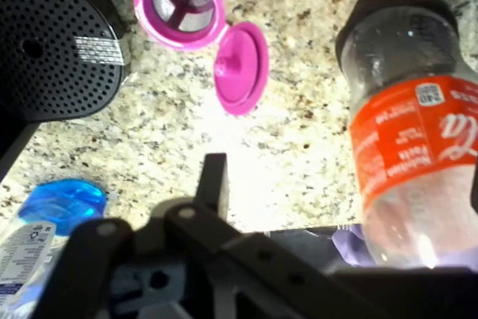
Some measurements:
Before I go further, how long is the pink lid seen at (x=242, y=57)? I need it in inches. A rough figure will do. It's about 2 in long.
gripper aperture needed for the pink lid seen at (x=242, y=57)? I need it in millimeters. Maybe 30 mm.
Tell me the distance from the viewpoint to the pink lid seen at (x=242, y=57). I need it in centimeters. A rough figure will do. About 25 cm from the camera.
